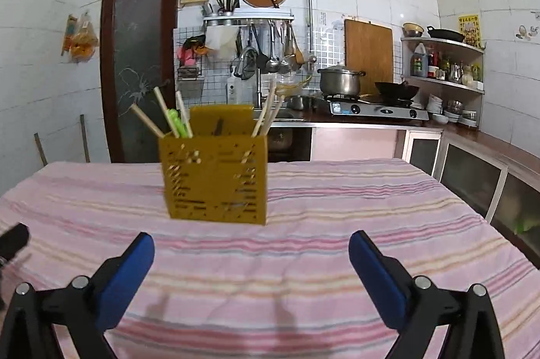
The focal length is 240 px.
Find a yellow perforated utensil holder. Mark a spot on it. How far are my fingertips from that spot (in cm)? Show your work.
Where the fingertips would meet: pixel (252, 228), depth ≈ 12.9 cm
Yellow perforated utensil holder: pixel (214, 176), depth ≈ 32.0 cm
Forward = object depth - fingertip depth = 32.0 - 12.9 = 19.1 cm
Right of the fingertips ≈ -5.0 cm
Down from the fingertips ≈ -1.8 cm
Straight-line distance = sqrt(forward^2 + right^2 + down^2) = sqrt(19.1^2 + (-5.0)^2 + (-1.8)^2) = 19.8 cm
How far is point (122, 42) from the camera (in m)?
1.43
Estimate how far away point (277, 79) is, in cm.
152.3
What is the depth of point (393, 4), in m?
1.35
